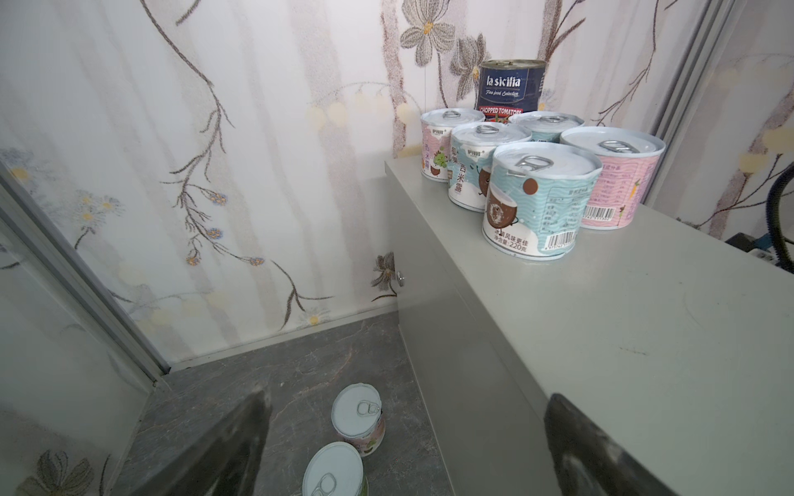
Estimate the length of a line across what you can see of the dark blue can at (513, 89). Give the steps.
True span ≈ 7.0 cm
Edges: (479, 86), (540, 93)
Apparent span = √((540 - 479)² + (93 - 86)²) = 61 px
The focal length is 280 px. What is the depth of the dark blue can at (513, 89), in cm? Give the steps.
Depth = focal length × true span / apparent span = 280 × 7.0 / 61 = 32.1 cm
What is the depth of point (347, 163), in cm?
50.5
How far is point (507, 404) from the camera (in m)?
0.171
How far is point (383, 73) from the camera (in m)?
0.453
